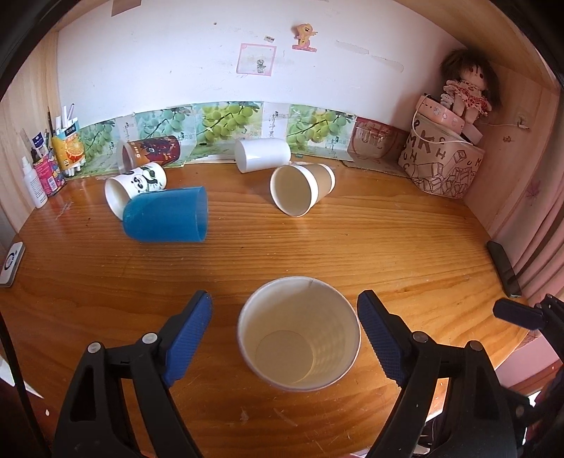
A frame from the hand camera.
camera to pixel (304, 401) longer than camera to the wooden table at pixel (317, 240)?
Nope
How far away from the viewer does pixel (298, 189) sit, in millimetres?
281 millimetres
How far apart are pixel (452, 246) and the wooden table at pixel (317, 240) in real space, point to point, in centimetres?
27 centimetres
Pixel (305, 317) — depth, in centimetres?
16 centimetres
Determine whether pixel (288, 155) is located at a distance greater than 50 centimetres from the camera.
Nope
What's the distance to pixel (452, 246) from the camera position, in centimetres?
31 centimetres
